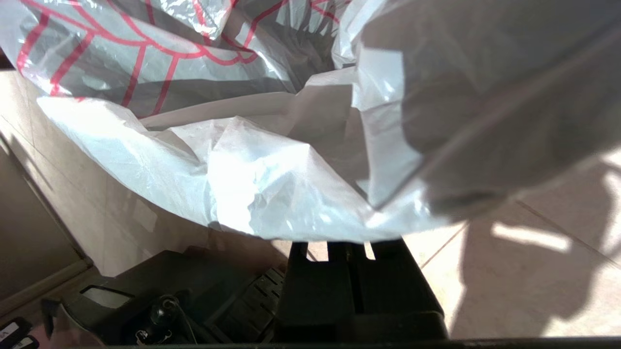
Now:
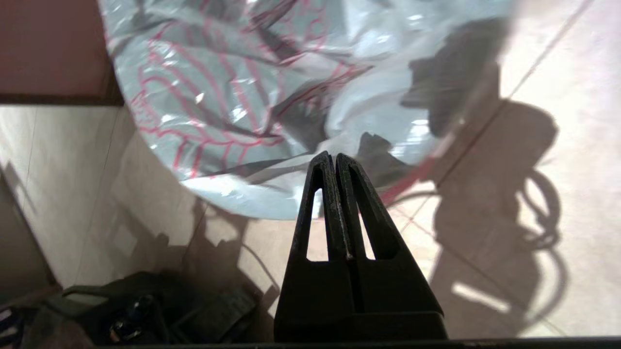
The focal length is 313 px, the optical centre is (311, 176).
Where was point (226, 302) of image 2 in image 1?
[264, 289]
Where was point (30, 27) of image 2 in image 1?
out of view
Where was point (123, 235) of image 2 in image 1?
[142, 210]
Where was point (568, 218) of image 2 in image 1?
out of view
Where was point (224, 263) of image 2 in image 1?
[257, 240]
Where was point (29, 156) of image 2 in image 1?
[30, 128]
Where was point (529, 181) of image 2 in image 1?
out of view
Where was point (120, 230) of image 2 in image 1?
[137, 204]
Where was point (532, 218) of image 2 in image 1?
out of view
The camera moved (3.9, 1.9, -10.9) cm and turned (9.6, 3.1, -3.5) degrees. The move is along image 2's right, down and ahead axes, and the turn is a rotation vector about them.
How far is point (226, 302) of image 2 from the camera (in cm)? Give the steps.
Same point in image 1: (264, 289)
Lens distortion: small
Corrected for the turn = (264, 289) rotated by (-9.6, -3.1, 3.5) degrees = (233, 350)
Shift in y = 350 - 302 = 48 px
Pixels from centre = 350 - 176 = 174 px
Depth = (focal length * move down - pixels from centre * move ahead) / shift = (313 * 1.9 - 174 * (-10.9)) / 48 = (594.7 - (-1896.6)) / 48 = 2491.3 / 48 = 51.9 cm
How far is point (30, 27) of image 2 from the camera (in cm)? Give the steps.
Same point in image 1: out of view, so can't triangulate
Estimated depth: about 47.7 cm
